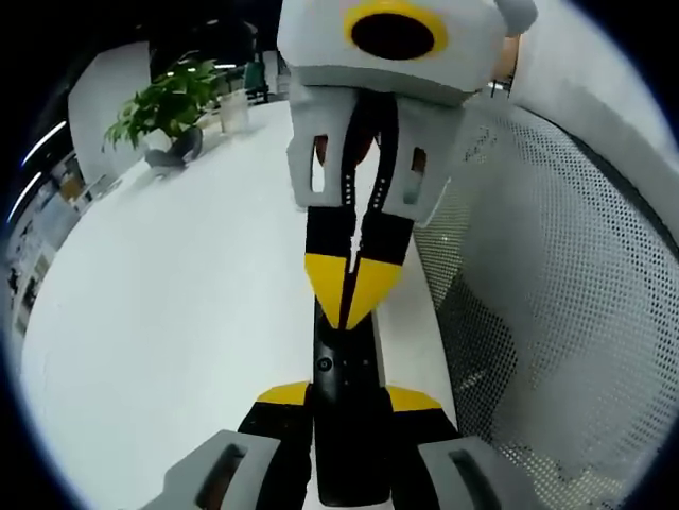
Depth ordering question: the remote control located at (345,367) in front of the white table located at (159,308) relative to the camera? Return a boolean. true
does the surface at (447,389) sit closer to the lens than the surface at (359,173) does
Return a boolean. true
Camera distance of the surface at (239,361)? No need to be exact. 5 inches
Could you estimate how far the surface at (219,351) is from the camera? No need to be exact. 6 inches
